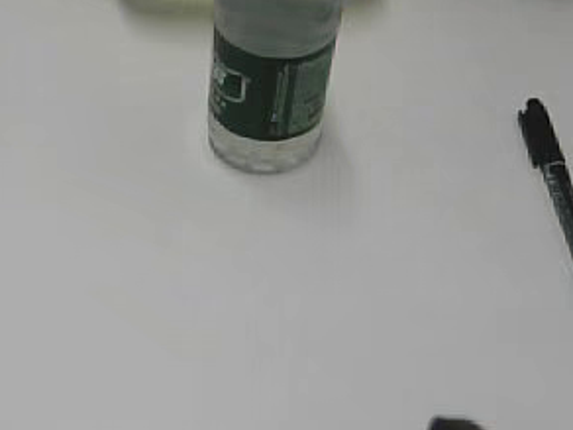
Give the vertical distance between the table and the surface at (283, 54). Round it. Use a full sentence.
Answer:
Measured up from the table, the surface at (283, 54) is at 8 cm.
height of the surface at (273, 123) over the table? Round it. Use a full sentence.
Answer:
Relative to the table, the height of the surface at (273, 123) is 4 cm.
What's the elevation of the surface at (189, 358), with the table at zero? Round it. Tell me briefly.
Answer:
The surface at (189, 358) is 0 cm above the table.
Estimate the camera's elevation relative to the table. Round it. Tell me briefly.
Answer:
The camera is 35 cm above the table.
